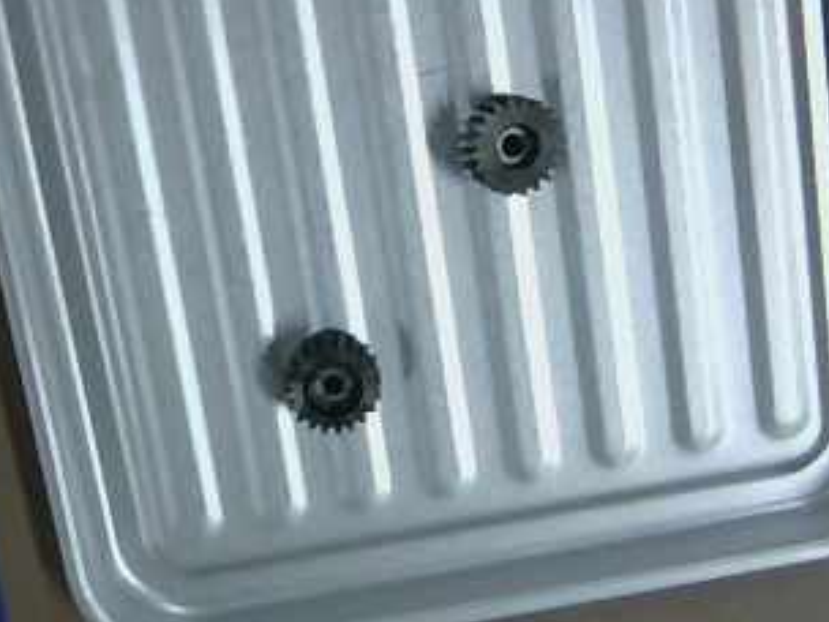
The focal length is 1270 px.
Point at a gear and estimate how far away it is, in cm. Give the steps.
Location: (514, 137)
Opposite edges: (459, 143), (563, 143)
Size in the image = 563 - 459 = 104 px
Physical size ≈ 2.3 cm
Distance = focal length · physical size / size in the image = 1270 · 2.3 / 104 = 28.1 cm
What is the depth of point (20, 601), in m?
0.302
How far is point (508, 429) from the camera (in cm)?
29.7
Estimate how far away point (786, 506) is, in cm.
30.4
